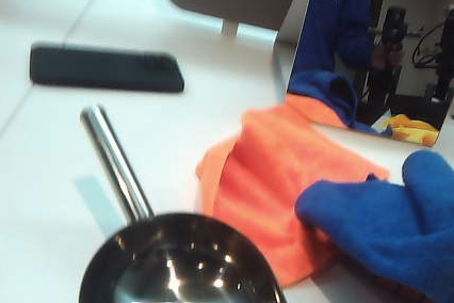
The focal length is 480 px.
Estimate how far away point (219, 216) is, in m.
0.379
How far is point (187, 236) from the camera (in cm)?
31.4
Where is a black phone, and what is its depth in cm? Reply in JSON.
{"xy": [62, 65], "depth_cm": 52.6}
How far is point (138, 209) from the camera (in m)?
0.315
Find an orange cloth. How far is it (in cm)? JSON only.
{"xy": [254, 174], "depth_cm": 43.2}
